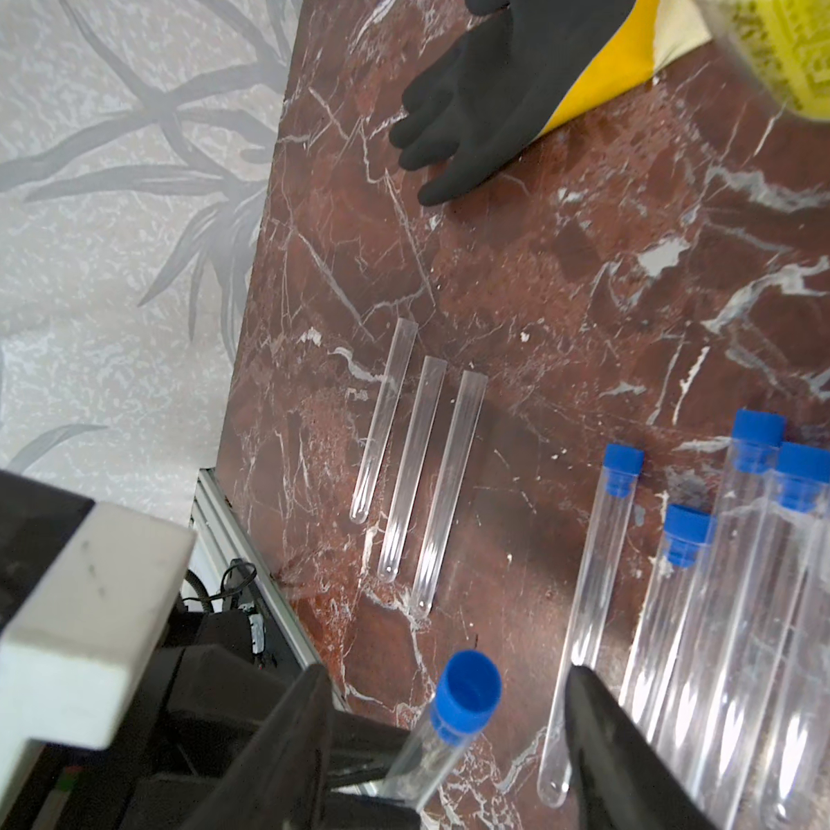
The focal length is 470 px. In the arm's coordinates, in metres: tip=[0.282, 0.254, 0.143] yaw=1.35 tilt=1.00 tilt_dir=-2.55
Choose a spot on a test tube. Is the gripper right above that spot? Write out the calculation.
Test tube: at (406, 330)
Going straight down, the gripper lands at: (701, 597)
Gap right in the picture ≈ -0.185 m
Gap up in the picture ≈ 0.146 m
Picture right, in the arm's axes = (cos(yaw), sin(yaw)) = (cos(1.35), sin(1.35)) = (0.219, 0.976)
Picture up, in the arm's axes = (-sin(yaw), cos(yaw)) = (-0.976, 0.219)
Move = gap right × picture right + gap up × picture up = -0.185 × (0.219, 0.976) + 0.146 × (-0.976, 0.219) = (-0.183, -0.149) m
New position = tip + move = (0.282, 0.254) + (-0.183, -0.149) = (0.099, 0.105) m
Distance to move = √((-0.183)² + (-0.149)²) = 0.236 m
Lined up (within 0.02 m)? 0.236 ≥ 0.02, so no
